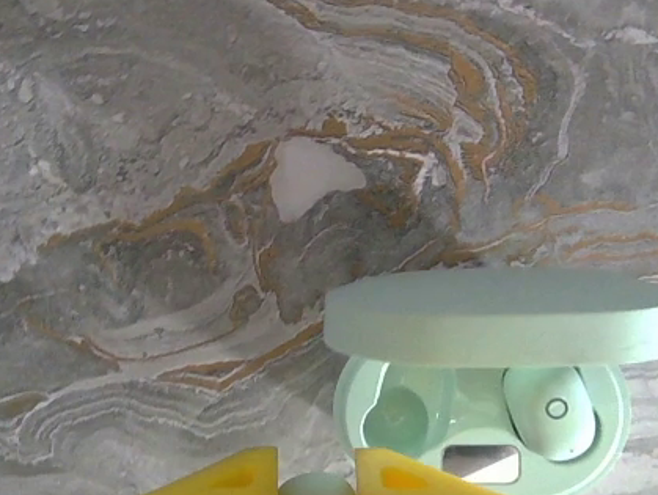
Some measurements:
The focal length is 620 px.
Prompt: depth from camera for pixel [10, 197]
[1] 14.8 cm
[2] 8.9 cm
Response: [1]

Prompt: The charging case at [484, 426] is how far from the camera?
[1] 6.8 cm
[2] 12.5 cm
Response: [2]

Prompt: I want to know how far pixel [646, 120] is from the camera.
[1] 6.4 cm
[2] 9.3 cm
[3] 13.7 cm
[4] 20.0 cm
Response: [3]

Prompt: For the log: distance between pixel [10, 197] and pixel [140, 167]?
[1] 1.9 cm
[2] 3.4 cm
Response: [2]

